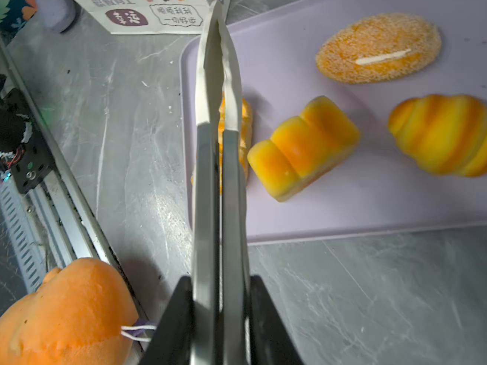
- Suppose a robot must pull the lilac tray at x=463, y=201, not push it, so it lines up with the image centre. Which side of the lilac tray at x=463, y=201 should the gripper hold, left or right?
- Left.
- If the lilac tray at x=463, y=201 were pushed sideways toward the image's middle, would it go right or left?
- Left.
